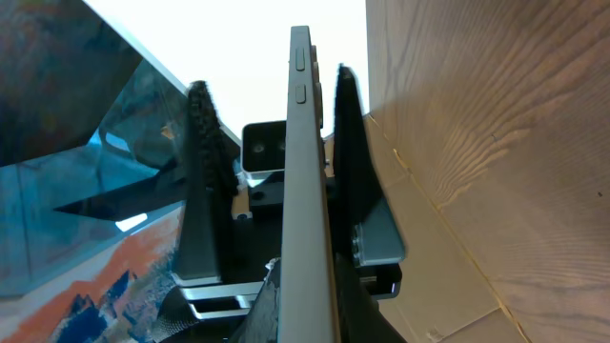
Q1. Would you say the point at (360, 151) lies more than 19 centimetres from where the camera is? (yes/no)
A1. No

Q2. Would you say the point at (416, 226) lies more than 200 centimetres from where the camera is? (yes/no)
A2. No

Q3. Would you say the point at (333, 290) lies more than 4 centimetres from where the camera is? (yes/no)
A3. Yes

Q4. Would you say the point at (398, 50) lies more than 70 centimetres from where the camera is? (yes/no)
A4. No

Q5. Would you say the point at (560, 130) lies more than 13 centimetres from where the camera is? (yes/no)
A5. Yes

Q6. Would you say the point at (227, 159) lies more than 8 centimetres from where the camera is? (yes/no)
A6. Yes

